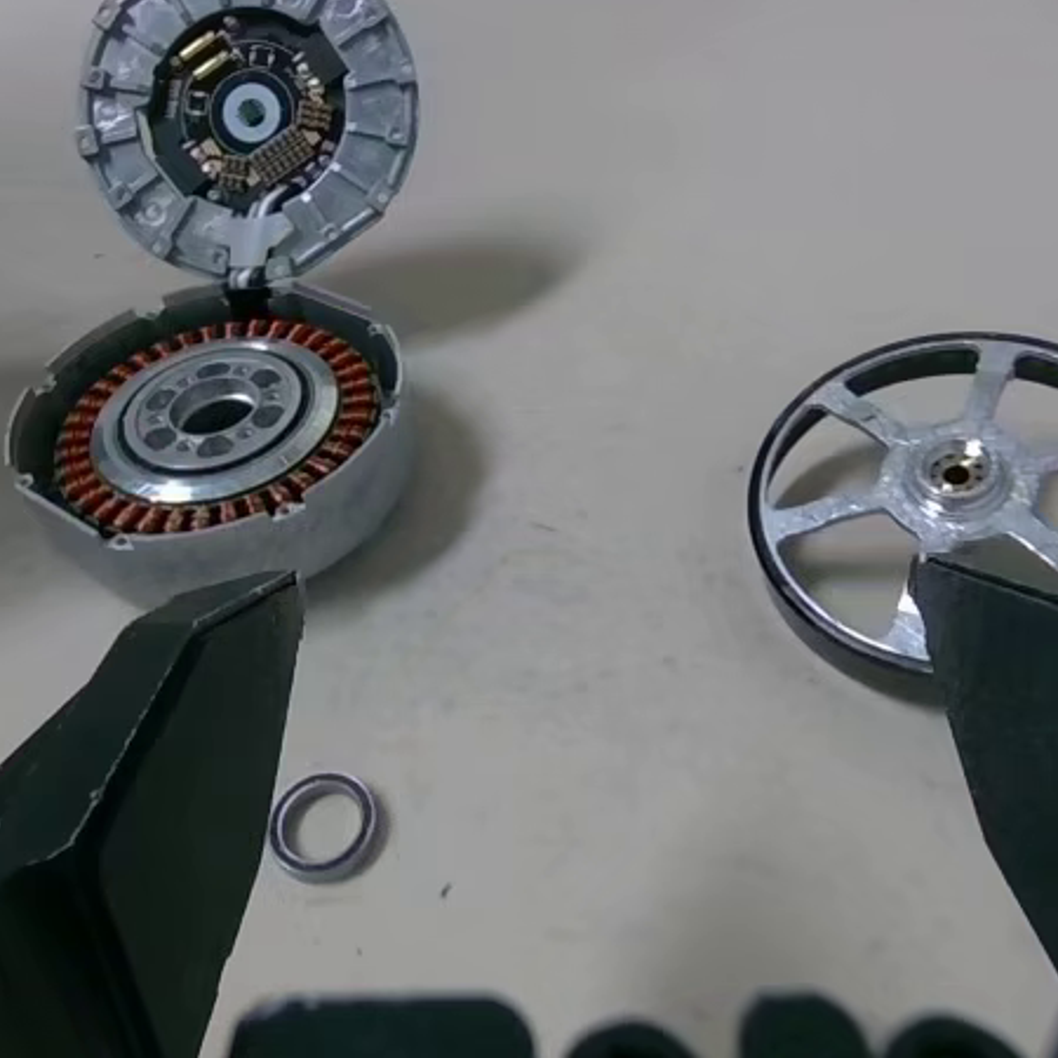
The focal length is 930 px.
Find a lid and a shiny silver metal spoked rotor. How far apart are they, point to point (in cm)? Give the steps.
Lid: at (248, 92), depth ≈ 24.2 cm
Shiny silver metal spoked rotor: at (960, 480), depth ≈ 20.4 cm
Offset in the image plane ≈ 19.7 cm
Depth offset = 24.2 - 20.4 = 3.8 cm
Straight-line distance = sqrt(offset in the image plane^2 + depth offset^2) = sqrt(19.7^2 + 3.8^2) = 20.1 cm
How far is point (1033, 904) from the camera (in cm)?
7.9
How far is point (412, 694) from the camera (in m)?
0.20
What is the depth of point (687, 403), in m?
0.25
